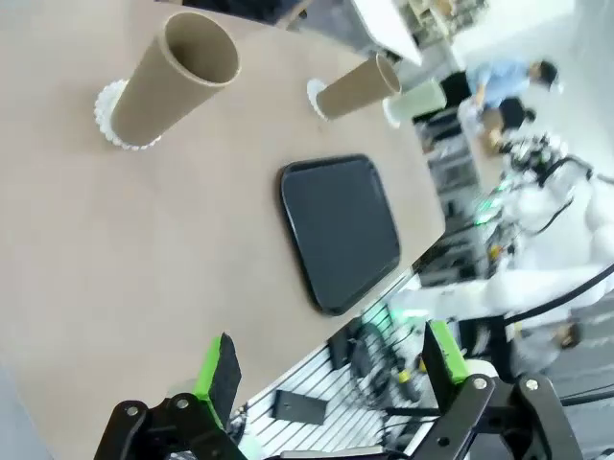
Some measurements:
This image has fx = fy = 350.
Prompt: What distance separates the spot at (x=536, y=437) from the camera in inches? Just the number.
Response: 2.6

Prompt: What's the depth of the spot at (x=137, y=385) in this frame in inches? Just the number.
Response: 12.4

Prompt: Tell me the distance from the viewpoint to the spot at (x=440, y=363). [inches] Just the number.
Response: 4.3

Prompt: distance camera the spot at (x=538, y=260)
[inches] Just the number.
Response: 86.9

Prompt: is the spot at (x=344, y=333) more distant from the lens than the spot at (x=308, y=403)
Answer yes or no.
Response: Yes.

